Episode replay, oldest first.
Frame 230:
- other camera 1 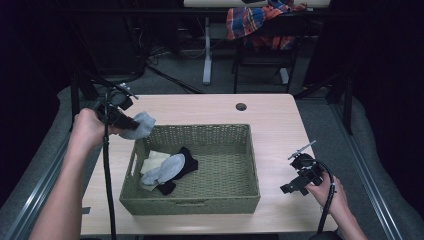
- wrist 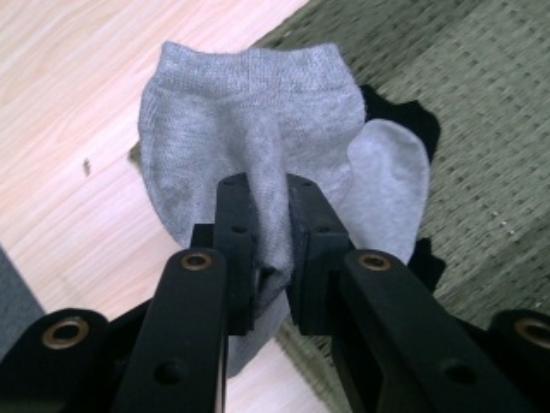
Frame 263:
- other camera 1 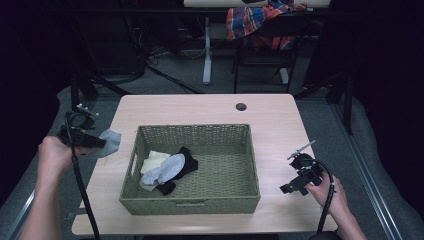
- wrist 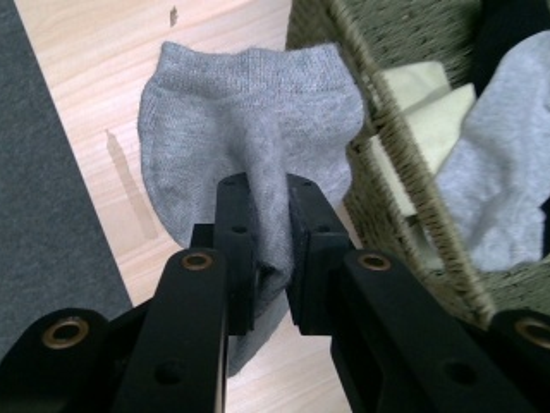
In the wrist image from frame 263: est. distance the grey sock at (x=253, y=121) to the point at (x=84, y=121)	0.216 meters
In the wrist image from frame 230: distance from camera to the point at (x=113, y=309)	0.322 meters
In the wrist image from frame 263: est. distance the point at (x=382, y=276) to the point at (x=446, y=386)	0.025 meters
